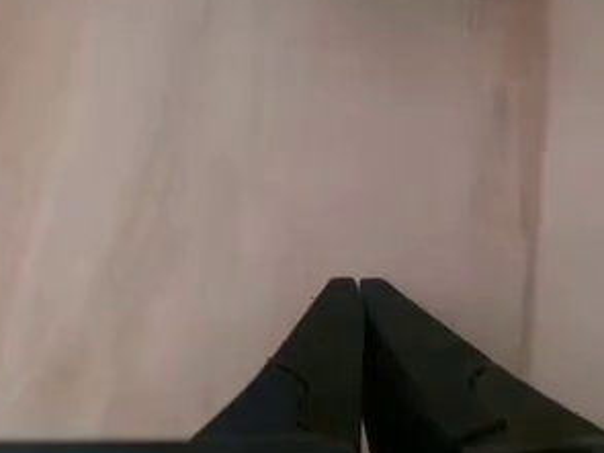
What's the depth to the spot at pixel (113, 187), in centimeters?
The depth is 12.7 cm.

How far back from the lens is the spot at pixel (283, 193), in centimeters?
I'd estimate 12.0 cm.

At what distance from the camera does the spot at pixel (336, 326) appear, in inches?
It's roughly 3.3 in from the lens.

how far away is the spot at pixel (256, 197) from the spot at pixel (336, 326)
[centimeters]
Estimated: 4.3 cm.

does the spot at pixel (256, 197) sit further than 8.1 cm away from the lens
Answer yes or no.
yes

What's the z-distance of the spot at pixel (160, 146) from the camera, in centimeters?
12.7 cm from the camera.

